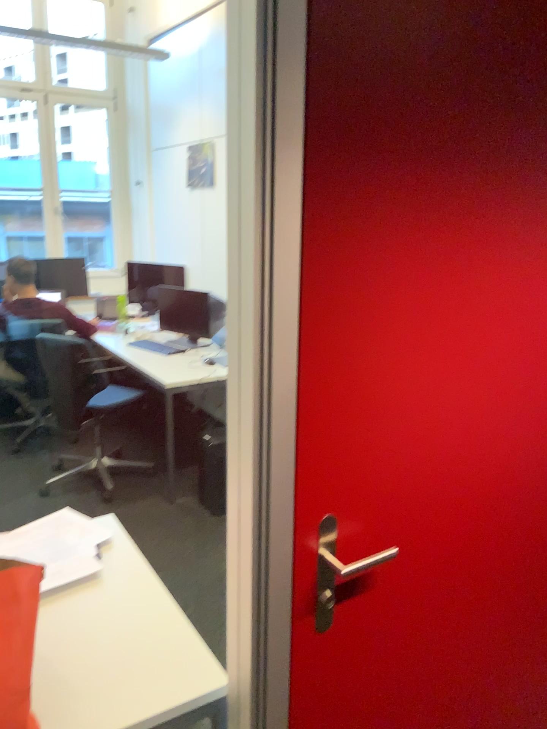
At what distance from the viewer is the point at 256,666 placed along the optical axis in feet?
3.50

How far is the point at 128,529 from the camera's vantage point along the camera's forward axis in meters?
3.22

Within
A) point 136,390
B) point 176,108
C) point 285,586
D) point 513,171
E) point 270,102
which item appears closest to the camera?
point 270,102

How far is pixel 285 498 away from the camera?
1.00 m

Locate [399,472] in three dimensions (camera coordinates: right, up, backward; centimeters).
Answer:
(24, -22, -115)

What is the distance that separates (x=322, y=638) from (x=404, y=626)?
0.76 feet

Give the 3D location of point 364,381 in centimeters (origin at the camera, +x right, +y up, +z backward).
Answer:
(16, -4, -104)

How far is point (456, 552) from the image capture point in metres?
1.32

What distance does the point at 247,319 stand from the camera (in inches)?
36.1

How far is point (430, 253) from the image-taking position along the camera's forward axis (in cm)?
106

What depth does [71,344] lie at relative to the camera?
139 inches

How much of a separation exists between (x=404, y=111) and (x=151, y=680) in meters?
1.18

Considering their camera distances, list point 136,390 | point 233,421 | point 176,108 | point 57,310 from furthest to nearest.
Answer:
point 176,108, point 57,310, point 136,390, point 233,421

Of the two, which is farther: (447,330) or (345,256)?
(447,330)

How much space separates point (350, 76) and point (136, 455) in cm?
345

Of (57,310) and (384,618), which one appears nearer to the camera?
(384,618)

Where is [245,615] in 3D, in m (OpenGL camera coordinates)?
(-0.05, -0.44, -1.03)

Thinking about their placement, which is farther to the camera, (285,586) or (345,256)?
(285,586)

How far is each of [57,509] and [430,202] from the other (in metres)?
3.01

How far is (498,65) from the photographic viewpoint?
105cm

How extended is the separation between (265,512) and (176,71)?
4447 millimetres

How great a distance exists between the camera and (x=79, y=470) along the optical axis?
12.8 feet

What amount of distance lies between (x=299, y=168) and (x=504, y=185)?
1.51 feet
